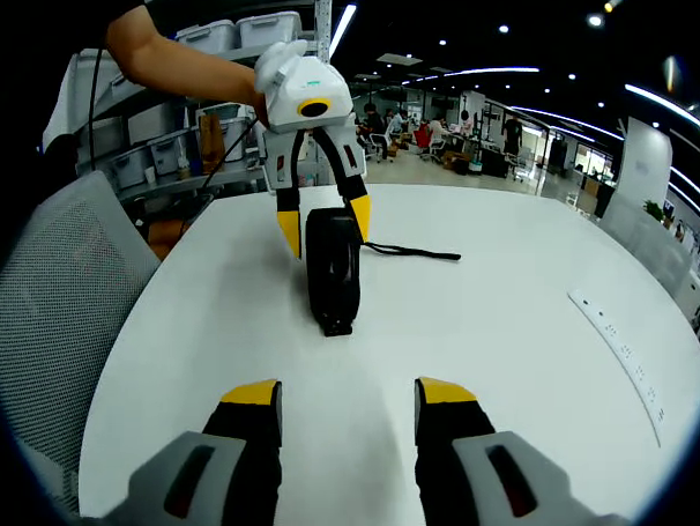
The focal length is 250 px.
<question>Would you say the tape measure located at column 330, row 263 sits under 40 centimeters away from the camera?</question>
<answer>yep</answer>
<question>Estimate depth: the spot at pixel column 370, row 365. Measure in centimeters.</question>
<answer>approximately 17.5 centimeters</answer>
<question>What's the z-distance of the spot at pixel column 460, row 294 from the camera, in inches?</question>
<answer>approximately 9.6 inches</answer>
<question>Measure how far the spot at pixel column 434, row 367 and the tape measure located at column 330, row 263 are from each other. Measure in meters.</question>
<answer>approximately 0.116 meters</answer>
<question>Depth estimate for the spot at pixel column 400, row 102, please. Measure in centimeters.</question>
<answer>approximately 484.6 centimeters</answer>
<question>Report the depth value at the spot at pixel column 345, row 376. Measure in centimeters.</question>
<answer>approximately 16.7 centimeters</answer>
